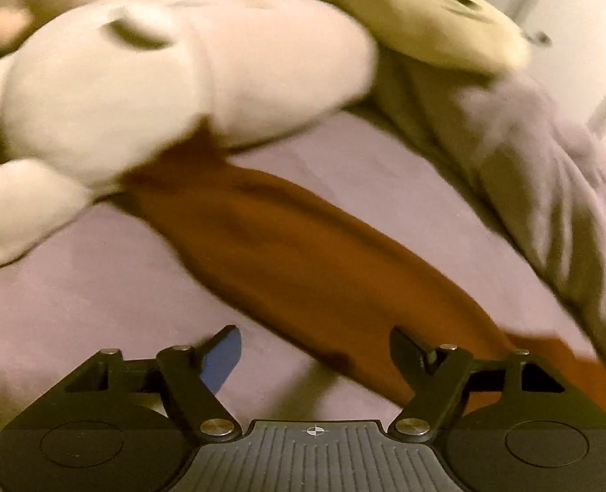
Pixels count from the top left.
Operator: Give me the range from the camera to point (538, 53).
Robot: That's 138.0 centimeters.
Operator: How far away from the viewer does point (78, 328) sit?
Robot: That's 14.8 centimeters.
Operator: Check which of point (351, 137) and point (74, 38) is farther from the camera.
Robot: Point (351, 137) is farther.
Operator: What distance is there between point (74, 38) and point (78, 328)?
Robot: It's about 16.5 centimeters.
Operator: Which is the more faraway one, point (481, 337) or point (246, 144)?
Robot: Point (246, 144) is further.
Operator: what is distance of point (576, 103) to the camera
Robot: About 133.7 centimeters.
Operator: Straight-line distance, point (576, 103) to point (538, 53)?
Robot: About 38.1 centimeters, straight-line.
